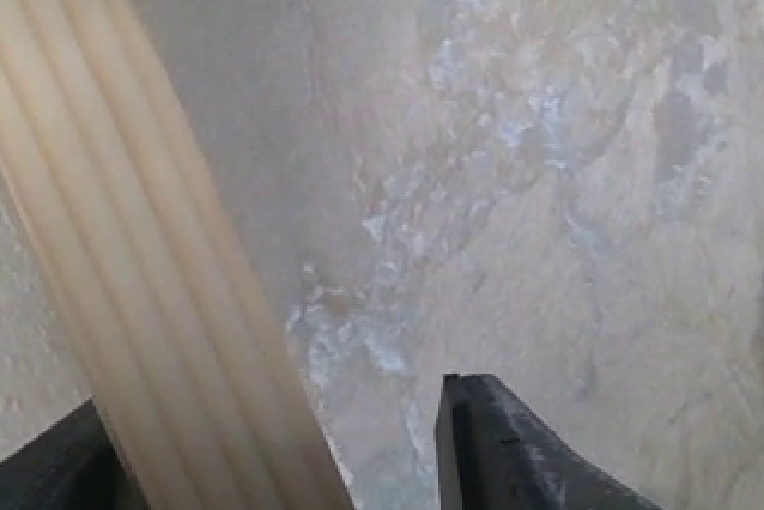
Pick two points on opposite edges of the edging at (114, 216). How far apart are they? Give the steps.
True size ≈ 1.9 cm
Endpoints: (32, 252), (210, 175)
Size in pixels = √((210 - 32)² + (252 - 175)²) = 194 px
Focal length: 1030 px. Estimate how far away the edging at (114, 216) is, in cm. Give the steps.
Depth = focal length × true size / size in pixels = 1030 × 1.9 / 194 = 10.1 cm
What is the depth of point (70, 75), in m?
0.10
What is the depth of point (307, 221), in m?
0.21
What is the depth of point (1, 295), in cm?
18.4
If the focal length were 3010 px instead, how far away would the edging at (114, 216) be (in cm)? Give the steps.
Depth = focal length × true size / size in pixels = 3010 × 1.9 / 194 = 29.5 cm
